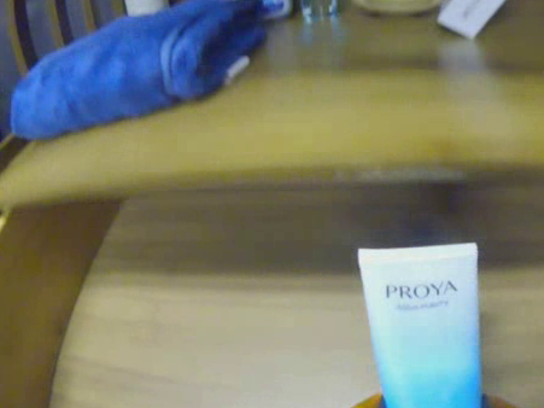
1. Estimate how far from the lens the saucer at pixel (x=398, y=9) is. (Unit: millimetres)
Close to 302 millimetres.
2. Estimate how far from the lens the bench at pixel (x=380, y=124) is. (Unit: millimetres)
Close to 178 millimetres.
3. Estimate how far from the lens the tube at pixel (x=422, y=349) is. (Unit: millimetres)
Close to 106 millimetres.
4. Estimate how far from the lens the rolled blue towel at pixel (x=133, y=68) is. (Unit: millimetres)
Close to 209 millimetres.
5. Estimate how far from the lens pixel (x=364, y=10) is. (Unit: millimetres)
Close to 329 millimetres.
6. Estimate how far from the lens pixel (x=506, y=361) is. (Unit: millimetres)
Close to 171 millimetres.
